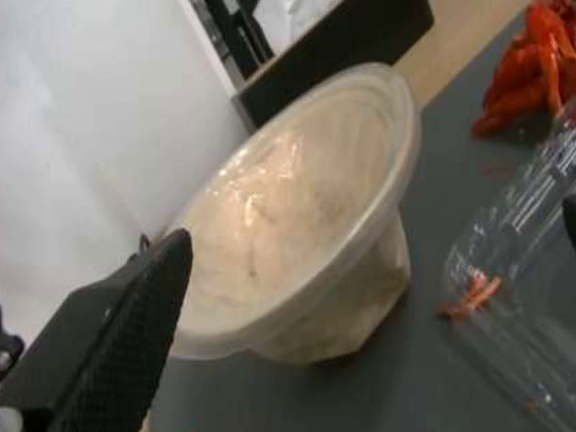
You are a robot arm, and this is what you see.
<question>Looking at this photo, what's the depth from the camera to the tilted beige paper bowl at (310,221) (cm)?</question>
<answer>Around 30.9 centimeters.</answer>
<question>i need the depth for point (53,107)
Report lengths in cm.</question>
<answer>Around 53.4 centimeters.</answer>
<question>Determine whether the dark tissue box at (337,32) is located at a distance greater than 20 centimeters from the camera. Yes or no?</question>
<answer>Yes.</answer>
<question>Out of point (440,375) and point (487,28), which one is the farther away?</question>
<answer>Point (487,28).</answer>
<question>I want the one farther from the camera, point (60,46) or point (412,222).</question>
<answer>Point (60,46).</answer>
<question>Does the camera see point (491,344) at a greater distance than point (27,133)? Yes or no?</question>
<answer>No.</answer>
